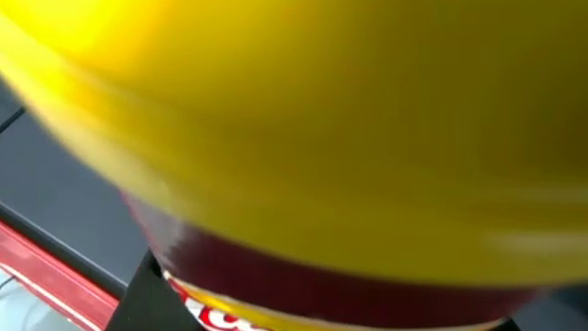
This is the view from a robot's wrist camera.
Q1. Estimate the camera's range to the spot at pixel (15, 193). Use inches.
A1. About 10.7 inches

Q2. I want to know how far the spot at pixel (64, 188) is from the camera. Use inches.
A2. About 11.0 inches

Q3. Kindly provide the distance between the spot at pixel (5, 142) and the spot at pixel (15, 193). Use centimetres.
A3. About 5.0 centimetres

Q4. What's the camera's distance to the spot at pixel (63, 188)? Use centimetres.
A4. About 27.8 centimetres

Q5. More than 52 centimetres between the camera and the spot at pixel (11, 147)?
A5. No

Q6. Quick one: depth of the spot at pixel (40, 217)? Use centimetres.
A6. About 26.5 centimetres

